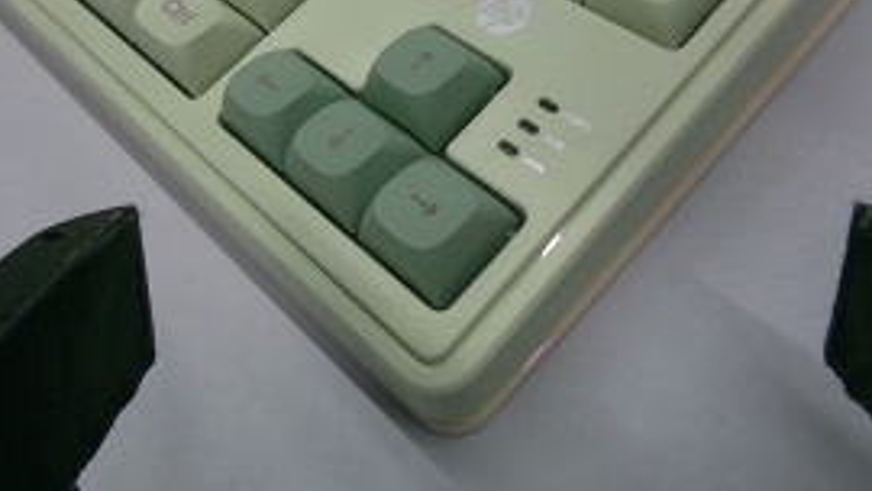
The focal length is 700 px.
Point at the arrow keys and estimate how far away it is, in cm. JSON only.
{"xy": [363, 137], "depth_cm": 11.0}
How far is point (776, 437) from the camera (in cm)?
10.5
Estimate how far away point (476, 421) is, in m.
0.110
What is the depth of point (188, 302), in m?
0.133
